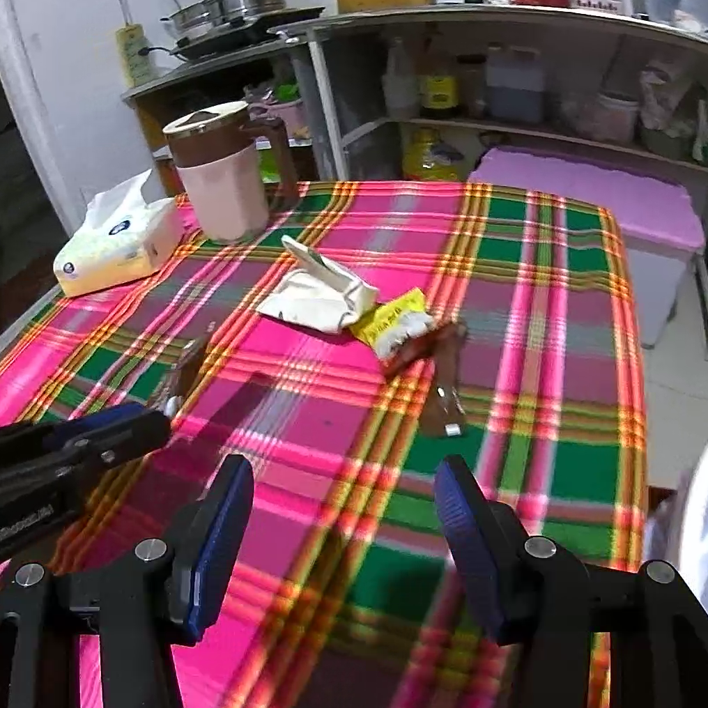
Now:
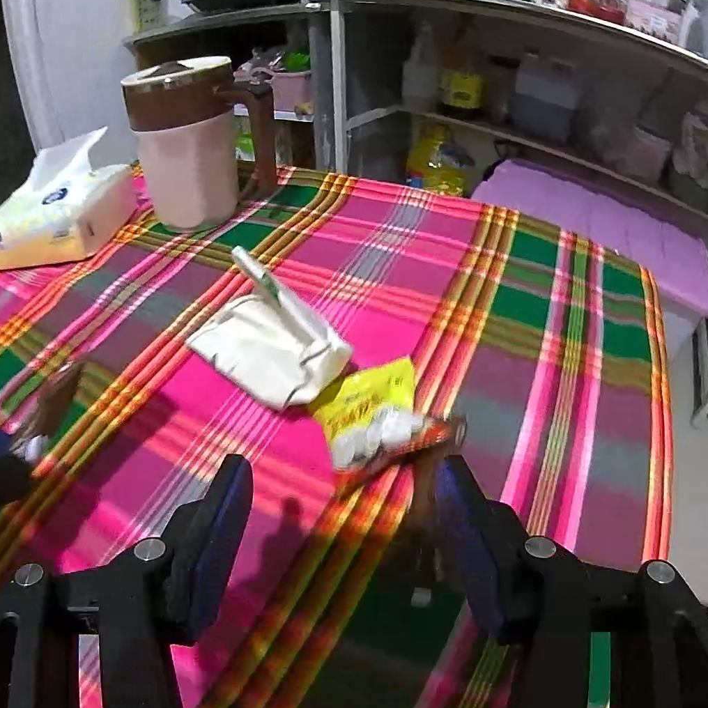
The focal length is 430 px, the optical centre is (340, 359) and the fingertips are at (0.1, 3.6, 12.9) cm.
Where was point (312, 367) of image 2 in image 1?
[353, 298]
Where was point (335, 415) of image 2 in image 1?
[373, 328]
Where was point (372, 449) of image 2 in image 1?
[402, 339]
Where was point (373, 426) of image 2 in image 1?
[400, 325]
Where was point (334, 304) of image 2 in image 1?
[361, 269]
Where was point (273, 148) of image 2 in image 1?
[291, 168]
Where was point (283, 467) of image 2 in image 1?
[343, 372]
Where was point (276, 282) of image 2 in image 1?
[317, 253]
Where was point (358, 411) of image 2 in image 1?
[389, 320]
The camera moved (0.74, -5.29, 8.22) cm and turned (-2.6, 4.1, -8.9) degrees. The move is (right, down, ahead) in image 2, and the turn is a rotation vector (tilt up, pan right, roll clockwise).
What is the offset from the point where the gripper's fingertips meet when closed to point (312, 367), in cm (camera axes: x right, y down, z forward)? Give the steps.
Same point in image 1: (353, 298)
Lens distortion: small
Without the rotation = (353, 298) rotated by (2.6, -4.1, 8.9) degrees = (333, 278)
Disparity in y = 278 - 367 = -89 px
Pixels from centre = 278 - 359 = -81 px
Depth = (focal length * move down - pixels from centre * move ahead) / disparity = (430 * (-5.29) - (-81) * 8.22) / (-89) = (-2274.7 - (-665.82)) / (-89) = -1608.88 / (-89) = 18.1 cm
Right of the camera = (x - centre x) * depth / focal length = (312 - 340) * 18.1 / 430 = -1.2 cm
Down from the camera = (y - centre y) * depth / focal length = (367 - 359) * 18.1 / 430 = 0.3 cm
From the fingertips = (right, down, depth) - fingertips = (-1.2, 0.3, 18.1) - (0.1, 3.6, 12.9) = (-1.3, -3.3, 5.2) cm
If I closed now, would that point be between the fingertips? no
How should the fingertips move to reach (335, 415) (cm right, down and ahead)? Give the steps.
Same point in image 1: (373, 328)
Lens distortion: small
Without the rotation = (373, 328) rotated by (2.6, -4.1, 8.9) degrees = (348, 312)
Disparity in y = 312 - 415 = -103 px
Pixels from centre = 312 - 359 = -47 px
Depth = (focal length * move down - pixels from centre * move ahead) / disparity = (430 * (-5.29) - (-47) * 8.22) / (-103) = (-2274.7 - (-386.34)) / (-103) = -1888.36 / (-103) = 18.3 cm
Right of the camera = (x - centre x) * depth / focal length = (335 - 340) * 18.3 / 430 = -0.2 cm
Down from the camera = (y - centre y) * depth / focal length = (415 - 359) * 18.3 / 430 = 2.4 cm
From the fingertips = (right, down, depth) - fingertips = (-0.2, 2.4, 18.3) - (0.1, 3.6, 12.9) = (-0.3, -1.2, 5.4) cm
If I closed now, would that point be between the fingertips? no
